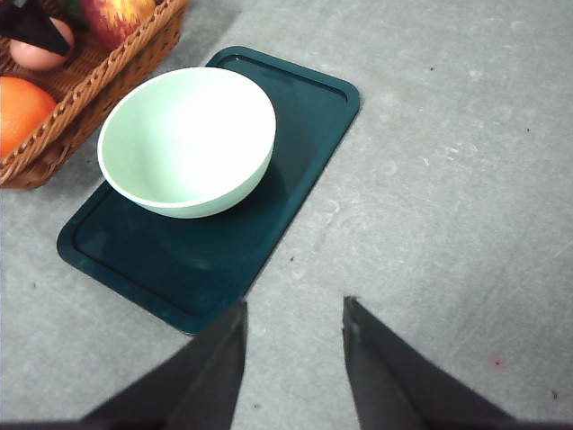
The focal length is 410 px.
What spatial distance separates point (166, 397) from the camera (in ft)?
0.243

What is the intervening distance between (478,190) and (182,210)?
236 millimetres

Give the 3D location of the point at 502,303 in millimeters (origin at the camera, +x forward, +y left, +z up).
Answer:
(289, -154, -63)

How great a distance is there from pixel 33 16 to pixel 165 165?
0.172m

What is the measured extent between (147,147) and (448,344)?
0.276m

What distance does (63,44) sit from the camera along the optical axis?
1.250 feet

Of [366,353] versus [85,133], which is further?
[85,133]

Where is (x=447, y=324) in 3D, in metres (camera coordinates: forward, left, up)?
(0.286, -0.113, -0.077)

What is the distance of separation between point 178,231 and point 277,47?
0.228m

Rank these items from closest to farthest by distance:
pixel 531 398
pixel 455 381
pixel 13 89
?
pixel 455 381 < pixel 531 398 < pixel 13 89

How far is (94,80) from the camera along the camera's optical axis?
1.127ft

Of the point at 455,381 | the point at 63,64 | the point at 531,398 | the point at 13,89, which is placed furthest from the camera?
the point at 63,64

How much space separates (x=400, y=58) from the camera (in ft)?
1.345

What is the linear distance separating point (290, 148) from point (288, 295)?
0.439 feet

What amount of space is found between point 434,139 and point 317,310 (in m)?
0.185

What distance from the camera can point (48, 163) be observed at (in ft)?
1.171

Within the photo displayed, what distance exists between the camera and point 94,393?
0.284 meters

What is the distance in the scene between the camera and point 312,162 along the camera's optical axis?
352 mm

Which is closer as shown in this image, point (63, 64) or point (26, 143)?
point (26, 143)

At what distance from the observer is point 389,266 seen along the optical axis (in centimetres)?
30.9

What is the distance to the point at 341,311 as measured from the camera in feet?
0.972

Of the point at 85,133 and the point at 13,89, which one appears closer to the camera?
the point at 13,89

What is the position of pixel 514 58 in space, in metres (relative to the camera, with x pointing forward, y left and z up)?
(0.398, -0.224, 0.155)
